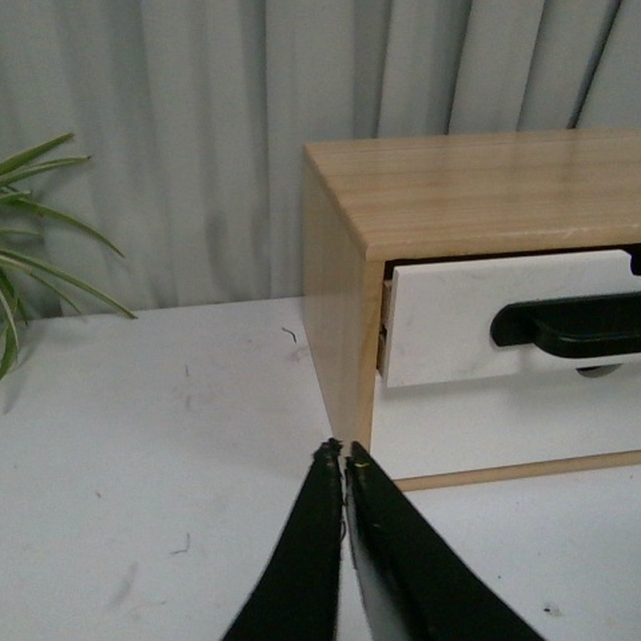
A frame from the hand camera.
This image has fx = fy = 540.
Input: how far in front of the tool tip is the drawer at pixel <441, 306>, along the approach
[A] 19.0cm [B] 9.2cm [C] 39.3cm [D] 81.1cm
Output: [A] 19.0cm
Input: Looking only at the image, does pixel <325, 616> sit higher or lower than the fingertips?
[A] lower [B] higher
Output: [A] lower
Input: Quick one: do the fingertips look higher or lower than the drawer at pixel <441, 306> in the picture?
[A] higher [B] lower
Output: [B] lower
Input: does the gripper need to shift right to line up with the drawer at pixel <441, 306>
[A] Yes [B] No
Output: [A] Yes
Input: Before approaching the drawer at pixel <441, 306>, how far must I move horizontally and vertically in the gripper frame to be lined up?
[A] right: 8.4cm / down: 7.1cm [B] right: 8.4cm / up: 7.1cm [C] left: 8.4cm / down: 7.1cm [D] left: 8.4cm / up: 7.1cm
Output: [A] right: 8.4cm / down: 7.1cm
